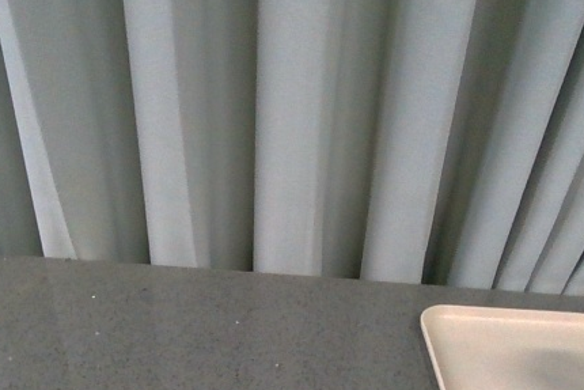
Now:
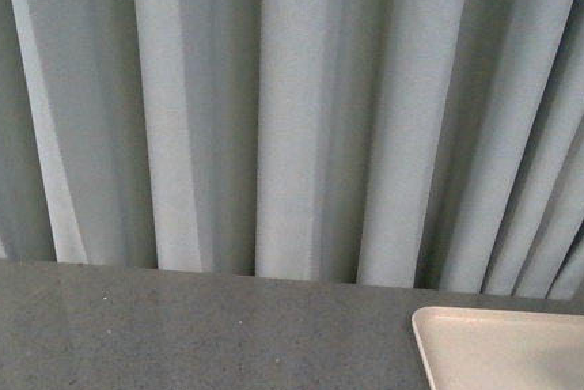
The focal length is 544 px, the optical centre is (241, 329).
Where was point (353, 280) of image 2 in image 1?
[357, 274]
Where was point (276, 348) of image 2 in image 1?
[275, 352]
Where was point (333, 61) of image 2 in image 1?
[337, 41]
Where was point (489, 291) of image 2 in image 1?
[502, 286]
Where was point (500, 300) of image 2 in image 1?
[513, 298]
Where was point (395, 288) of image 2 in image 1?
[402, 284]
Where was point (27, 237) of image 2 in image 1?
[12, 230]
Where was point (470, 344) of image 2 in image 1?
[482, 346]
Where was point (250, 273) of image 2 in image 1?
[248, 266]
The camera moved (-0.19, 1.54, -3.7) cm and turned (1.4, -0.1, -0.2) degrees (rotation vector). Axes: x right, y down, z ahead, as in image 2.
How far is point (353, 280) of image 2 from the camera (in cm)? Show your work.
In image 1: (357, 274)
Lens distortion: small
With the camera's turn undone = (357, 274) rotated by (-1.4, 0.1, 0.2) degrees = (358, 288)
Parallax in y = 288 − 280 = 8 px, too small to triangulate
Depth ≈ 72.5 cm
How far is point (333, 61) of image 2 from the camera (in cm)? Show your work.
In image 1: (337, 41)
Lens distortion: small
With the camera's turn undone = (337, 41) rotated by (-1.4, 0.1, 0.2) degrees = (338, 58)
Parallax in x = 338 − 333 = 5 px, too small to triangulate
Depth ≈ 54.9 cm
